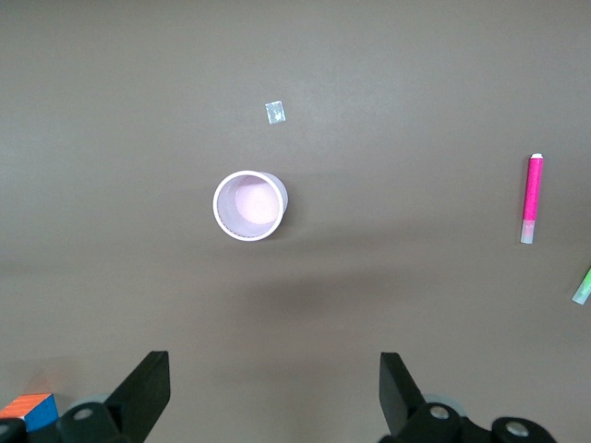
Prompt: Estimate the distance between the camera and the pink cup.
Response: Approximately 54.3 centimetres

Prompt: How far does the camera sit from pixel 364,374?
Response: Approximately 59.1 centimetres

Prompt: Pixel 123,252 to pixel 3,310, how far?
Response: Approximately 24.3 centimetres

